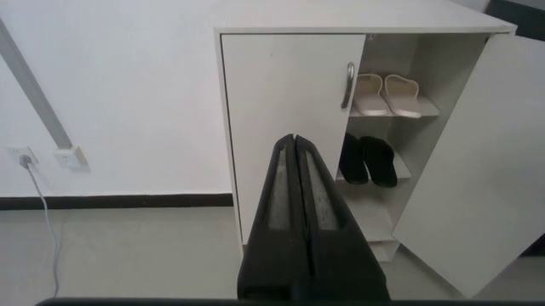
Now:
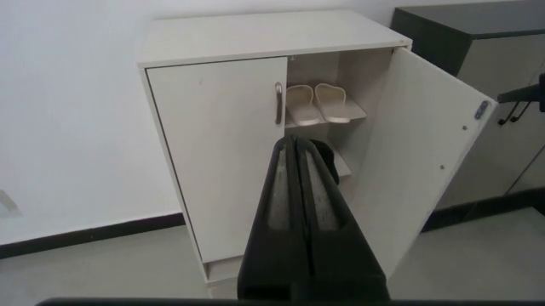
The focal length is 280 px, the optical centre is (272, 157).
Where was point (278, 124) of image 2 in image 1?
[343, 109]
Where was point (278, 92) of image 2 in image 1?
[350, 74]
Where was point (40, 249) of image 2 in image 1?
[101, 207]
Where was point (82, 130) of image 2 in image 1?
[150, 100]
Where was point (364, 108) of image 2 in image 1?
[438, 105]
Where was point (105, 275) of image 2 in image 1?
[152, 240]
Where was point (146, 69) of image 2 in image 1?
[222, 35]
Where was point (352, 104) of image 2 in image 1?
[425, 100]
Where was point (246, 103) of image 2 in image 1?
[314, 82]
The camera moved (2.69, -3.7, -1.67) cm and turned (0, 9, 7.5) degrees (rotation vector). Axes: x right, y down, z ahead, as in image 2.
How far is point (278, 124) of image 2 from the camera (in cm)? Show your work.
Same point in image 1: (343, 109)
Lens distortion: small
Corrected for the turn = (343, 109) rotated by (0, -9, -7.5) degrees = (291, 104)
Disparity in y = 104 - 124 = -20 px
Pixels from centre = 104 - 157 = -53 px
Depth = (focal length * move down - pixels from centre * move ahead) / disparity = (280 * (-3.7) - (-53) * (-1.67)) / (-20) = (-1036 - 88.51) / (-20) = -1124.51 / (-20) = 56.2 cm
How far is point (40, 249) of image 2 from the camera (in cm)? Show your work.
Same point in image 1: (101, 207)
Lens distortion: small
Corrected for the turn = (101, 207) rotated by (0, -9, -7.5) degrees = (43, 240)
Disparity in y = 240 - 249 = -9 px, too small to triangulate
Depth ≈ 97.5 cm
